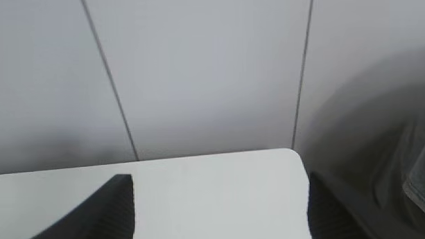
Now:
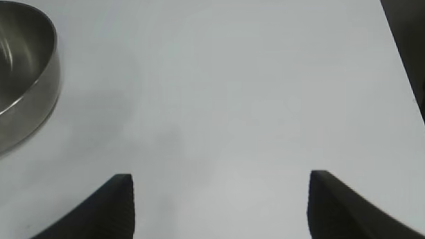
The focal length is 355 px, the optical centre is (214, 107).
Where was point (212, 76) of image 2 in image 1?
out of view
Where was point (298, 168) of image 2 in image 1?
out of view
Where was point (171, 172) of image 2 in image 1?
out of view
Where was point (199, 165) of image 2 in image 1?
out of view
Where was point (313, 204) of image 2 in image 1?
on the gripper
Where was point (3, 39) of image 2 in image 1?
out of view
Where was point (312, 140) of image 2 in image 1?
out of view
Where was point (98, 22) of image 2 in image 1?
out of view
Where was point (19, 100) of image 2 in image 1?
out of view
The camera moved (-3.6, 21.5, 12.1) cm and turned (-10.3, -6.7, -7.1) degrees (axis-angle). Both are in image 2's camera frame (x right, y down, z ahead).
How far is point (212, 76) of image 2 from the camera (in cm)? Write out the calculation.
In image 1: out of view, so can't triangulate
Depth by eye ~ 47.2 cm
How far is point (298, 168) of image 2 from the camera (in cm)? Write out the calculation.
In image 1: out of view, so can't triangulate
Depth by eye ~ 37.9 cm
